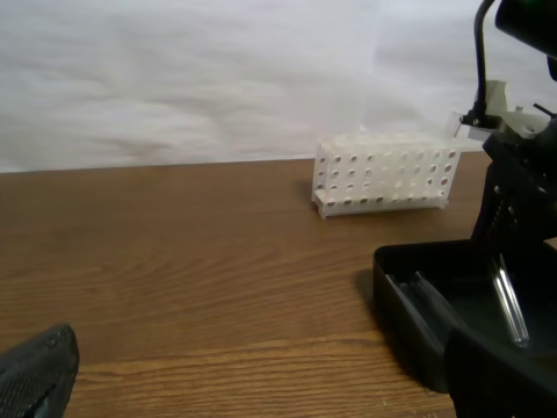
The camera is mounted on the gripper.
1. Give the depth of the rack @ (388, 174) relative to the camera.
around 19.1 in
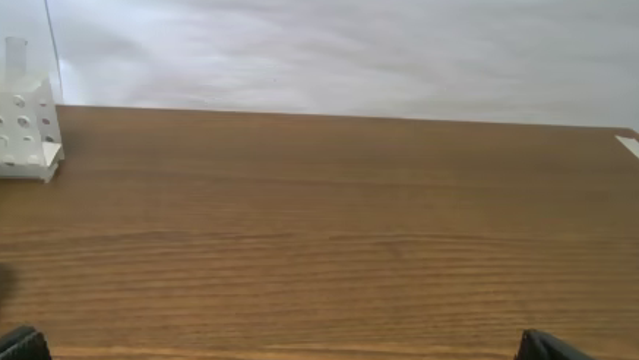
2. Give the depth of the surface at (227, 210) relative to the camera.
around 16.7 in
